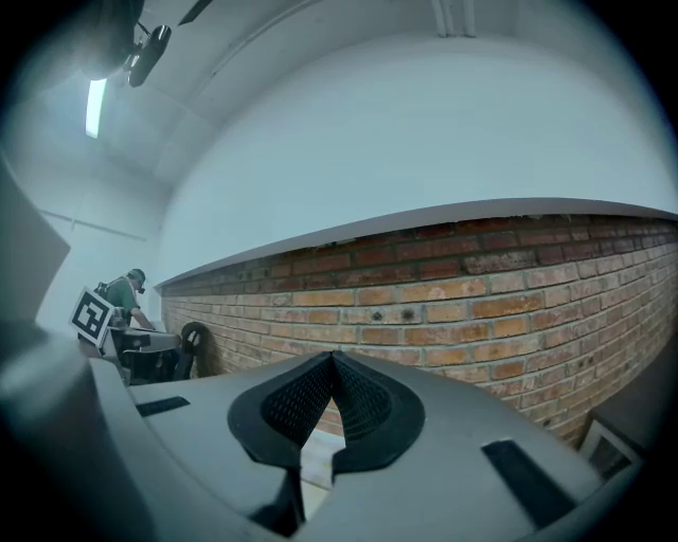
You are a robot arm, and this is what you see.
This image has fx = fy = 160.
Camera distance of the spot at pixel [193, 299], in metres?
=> 0.983
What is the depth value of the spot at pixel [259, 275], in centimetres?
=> 66.7
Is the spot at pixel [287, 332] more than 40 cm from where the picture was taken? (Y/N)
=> Y
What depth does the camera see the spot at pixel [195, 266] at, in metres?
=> 0.701
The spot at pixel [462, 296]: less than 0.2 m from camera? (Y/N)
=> N
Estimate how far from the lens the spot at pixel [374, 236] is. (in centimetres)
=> 47.4
